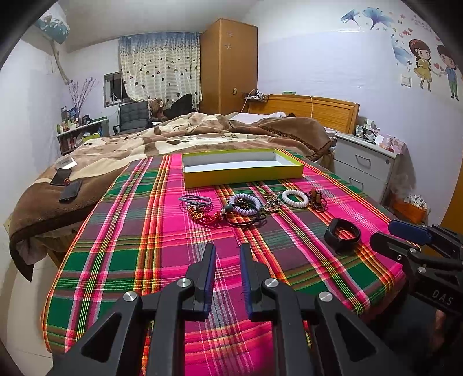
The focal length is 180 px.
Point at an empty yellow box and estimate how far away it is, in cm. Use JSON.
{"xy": [243, 175], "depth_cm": 36.5}
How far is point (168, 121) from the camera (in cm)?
146.0
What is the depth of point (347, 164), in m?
0.860
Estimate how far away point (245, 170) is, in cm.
36.1
